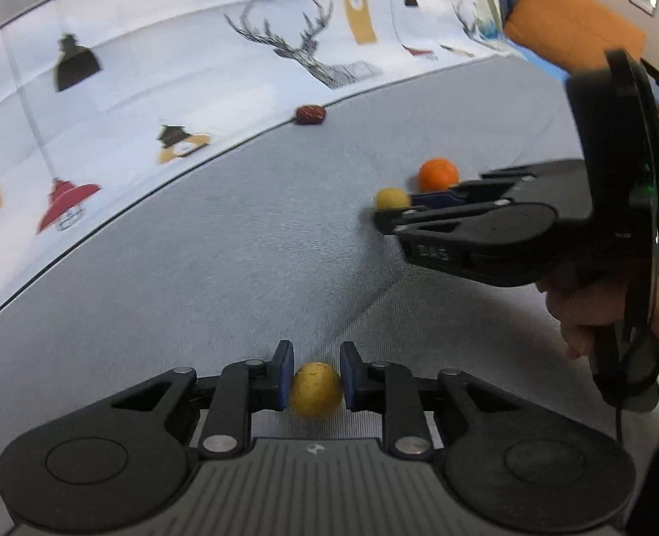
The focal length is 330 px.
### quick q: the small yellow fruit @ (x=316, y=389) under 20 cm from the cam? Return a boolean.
true

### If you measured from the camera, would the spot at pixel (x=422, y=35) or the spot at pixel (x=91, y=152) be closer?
the spot at pixel (x=91, y=152)

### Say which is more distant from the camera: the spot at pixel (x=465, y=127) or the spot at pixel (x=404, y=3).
the spot at pixel (x=404, y=3)

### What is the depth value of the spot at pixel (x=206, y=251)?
around 22.0 cm

